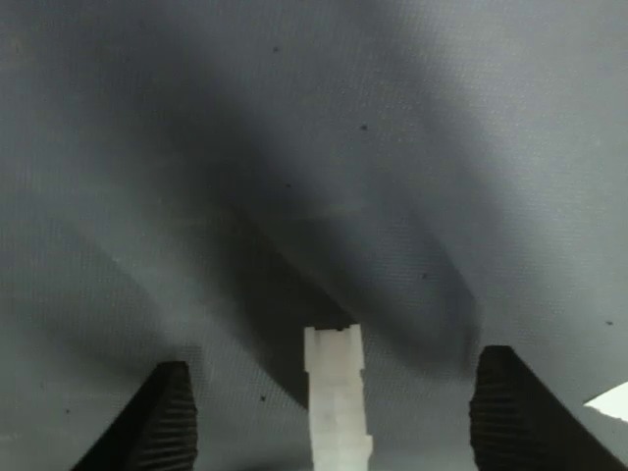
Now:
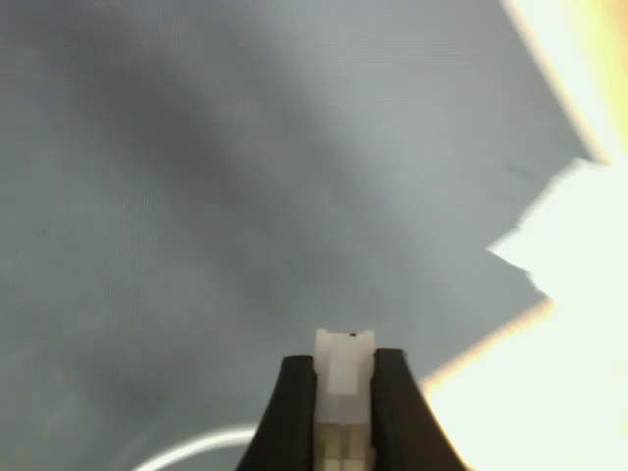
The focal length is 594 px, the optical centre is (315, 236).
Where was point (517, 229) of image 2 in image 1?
out of view
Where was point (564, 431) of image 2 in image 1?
out of view
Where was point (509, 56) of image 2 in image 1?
out of view
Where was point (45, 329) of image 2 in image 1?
out of view
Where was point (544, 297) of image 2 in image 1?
out of view
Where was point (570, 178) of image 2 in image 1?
out of view
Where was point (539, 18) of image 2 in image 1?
out of view
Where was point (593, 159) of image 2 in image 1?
out of view
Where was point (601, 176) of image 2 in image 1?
out of view
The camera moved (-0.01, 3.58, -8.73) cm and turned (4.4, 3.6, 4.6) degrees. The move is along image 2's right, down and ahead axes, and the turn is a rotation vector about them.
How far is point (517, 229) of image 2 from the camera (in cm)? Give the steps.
In image 1: out of view, so can't triangulate
Depth ≈ 21.4 cm
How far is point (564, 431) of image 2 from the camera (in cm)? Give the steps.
In image 1: out of view, so can't triangulate
Depth ≈ 25.2 cm
